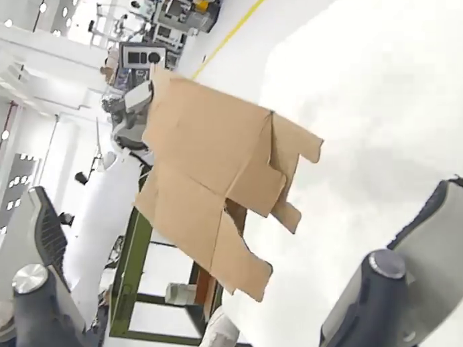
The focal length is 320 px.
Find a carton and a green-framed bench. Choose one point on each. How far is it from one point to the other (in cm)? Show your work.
Carton: pixel (212, 168), depth ~ 27.3 cm
Green-framed bench: pixel (151, 295), depth ~ 117.3 cm
Difference in the image plane ~ 54.4 cm
Depth difference = 117.3 - 27.3 = 90.0 cm
Straight-line distance = sqrt(difference in the image plane**2 + depth difference**2) = sqrt(54.4**2 + 90.0**2) = 105.2 cm
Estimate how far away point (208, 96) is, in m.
0.286
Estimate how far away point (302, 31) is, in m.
0.623
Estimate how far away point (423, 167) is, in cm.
31.2
